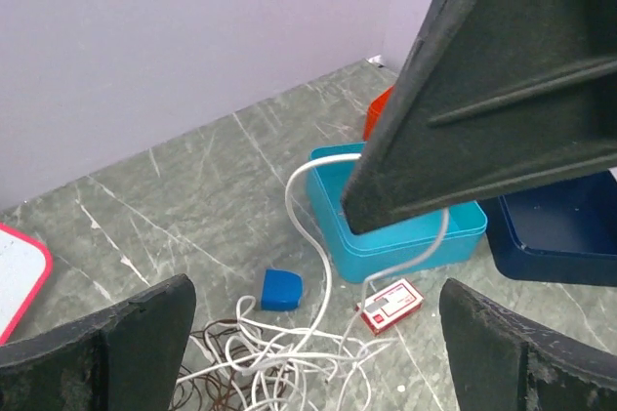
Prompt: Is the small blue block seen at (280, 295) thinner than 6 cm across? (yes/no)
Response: yes

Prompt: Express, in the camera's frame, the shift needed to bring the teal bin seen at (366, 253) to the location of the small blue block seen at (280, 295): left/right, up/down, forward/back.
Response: left: 9.3 cm; down: 4.5 cm; back: 0.6 cm

